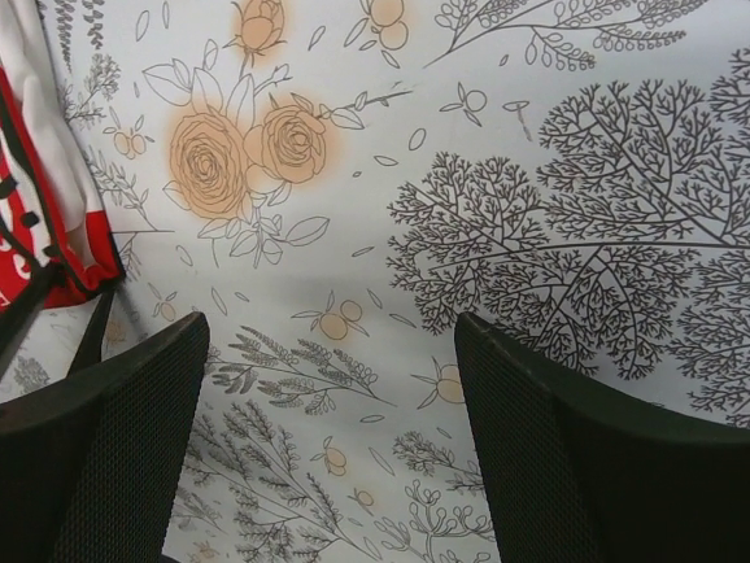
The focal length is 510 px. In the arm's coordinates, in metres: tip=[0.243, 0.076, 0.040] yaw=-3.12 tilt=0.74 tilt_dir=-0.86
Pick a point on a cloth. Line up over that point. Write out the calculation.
Cloth: at (11, 200)
Going straight down, the gripper lands at: (375, 289)
Error right in the image ≈ -0.170 m
Error up in the image ≈ 0.018 m
Image right, in the arm's axes = (cos(yaw), sin(yaw)) = (cos(-3.12), sin(-3.12)) = (-1.000, -0.022)
Image up, in the arm's axes = (-sin(yaw), cos(yaw)) = (0.022, -1.000)
Move = error right · image right + error up · image up = -0.170 · (-1.000, -0.022) + 0.018 · (0.022, -1.000) = (0.170, -0.014) m
Target = tip + move = (0.243, 0.076) + (0.170, -0.014) = (0.413, 0.062) m
Distance to move = √(0.170² + (-0.014)²) = 0.171 m
Lined up before the move (within 0.02 m)? 0.171 ≥ 0.02, so no
